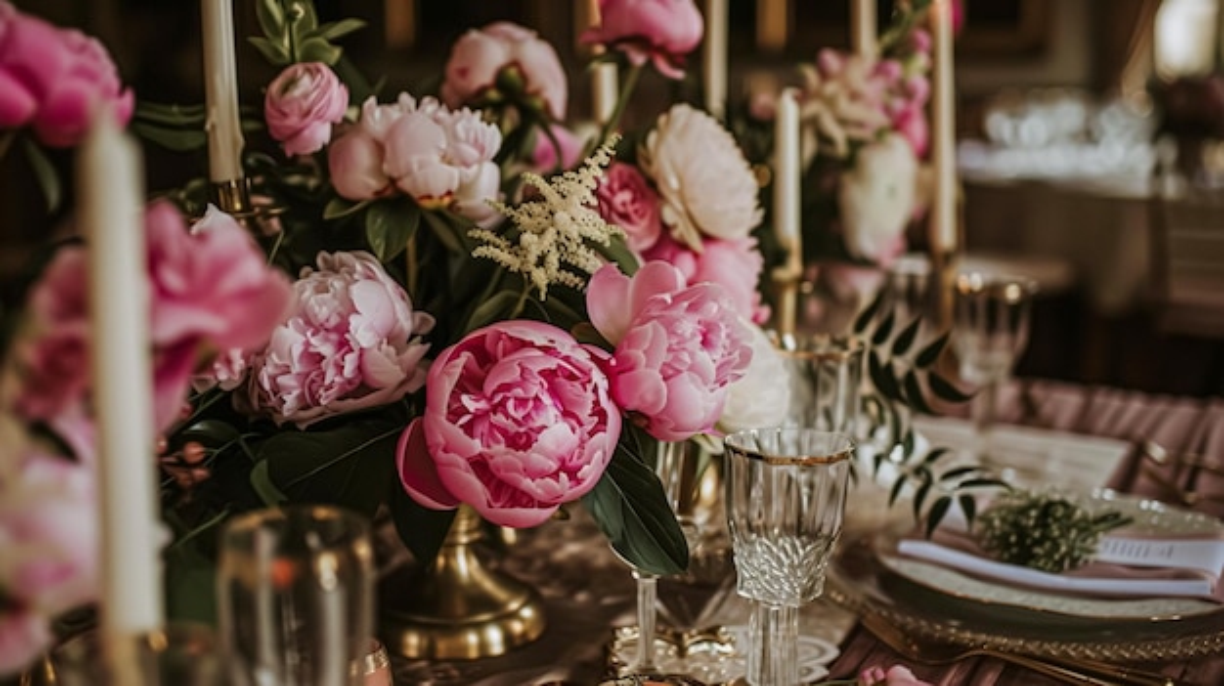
Estimate depth: the eucalyptus sprig at <906, 397>.
A) 3.09 metres B) 1.56 metres
B) 1.56 metres
Estimate depth: the small greenery sprig on napkin at <1043, 530>.
A) 3.19 metres B) 6.76 metres C) 1.51 metres
C) 1.51 metres
Estimate the distance from the camera to the drinking glass at <990, 344>.
A) 0.39 metres B) 1.84 metres C) 0.65 metres D) 1.10 metres
B) 1.84 metres
Estimate, in the real 3D scene, the distance from pixel <14, 382> to the eucalyptus sprig at <906, 397>.
A) 0.55 metres B) 0.77 metres
B) 0.77 metres
